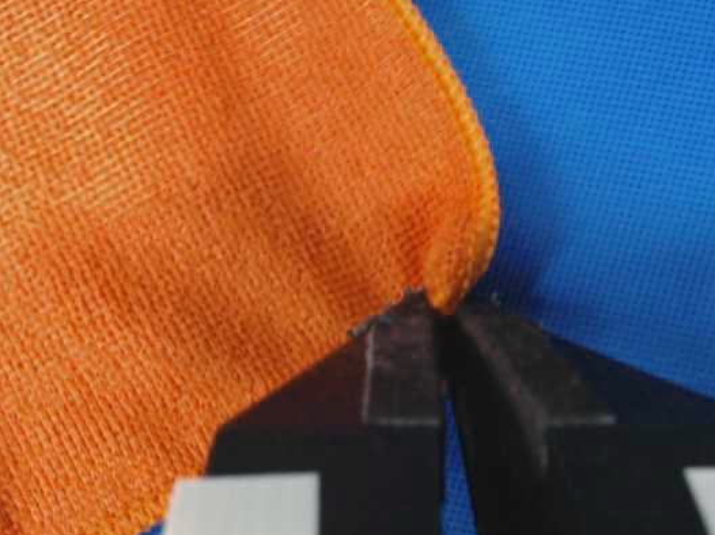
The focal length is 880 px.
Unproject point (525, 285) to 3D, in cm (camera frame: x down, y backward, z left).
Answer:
(0.3, -16.3, -3.1)

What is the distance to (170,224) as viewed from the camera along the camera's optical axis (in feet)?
0.551

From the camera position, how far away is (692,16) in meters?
0.160

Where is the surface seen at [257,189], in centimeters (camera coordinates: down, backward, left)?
(-1.5, -16.8, 1.9)

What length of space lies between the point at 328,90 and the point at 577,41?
0.047 meters

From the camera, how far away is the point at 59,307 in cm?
16.7

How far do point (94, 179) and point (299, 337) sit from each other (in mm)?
50

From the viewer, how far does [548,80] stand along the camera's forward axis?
0.160 meters

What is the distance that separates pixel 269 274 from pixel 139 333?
0.088 feet

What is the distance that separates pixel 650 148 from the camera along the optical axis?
15.7cm

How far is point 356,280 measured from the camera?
0.546 feet

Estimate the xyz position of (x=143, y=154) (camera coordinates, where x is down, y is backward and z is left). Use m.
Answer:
(-0.022, -0.169, 0.041)

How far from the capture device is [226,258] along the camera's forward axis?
0.167 metres

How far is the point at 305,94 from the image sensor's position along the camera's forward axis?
17.1 centimetres

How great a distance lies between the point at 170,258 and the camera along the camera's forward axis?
0.549 ft

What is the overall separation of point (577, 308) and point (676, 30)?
0.175ft

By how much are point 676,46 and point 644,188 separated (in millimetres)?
27

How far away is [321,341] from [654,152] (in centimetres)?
6.9
